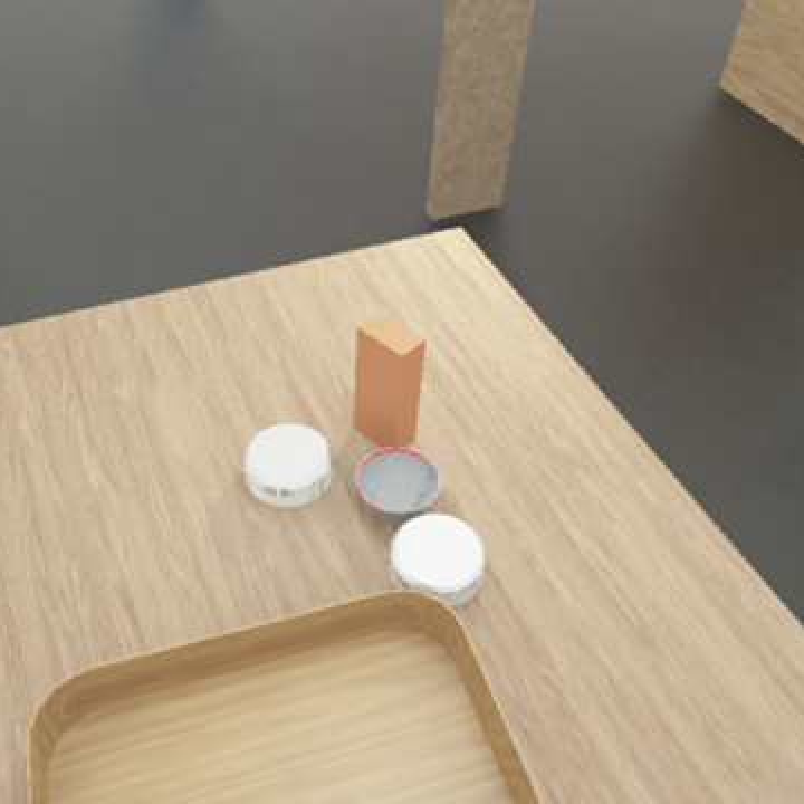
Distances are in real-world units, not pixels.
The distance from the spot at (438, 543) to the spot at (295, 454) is 168mm.
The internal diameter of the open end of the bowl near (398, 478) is 78mm.
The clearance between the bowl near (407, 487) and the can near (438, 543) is 7mm.
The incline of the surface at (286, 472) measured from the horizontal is 2°.
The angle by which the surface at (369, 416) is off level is 90°.
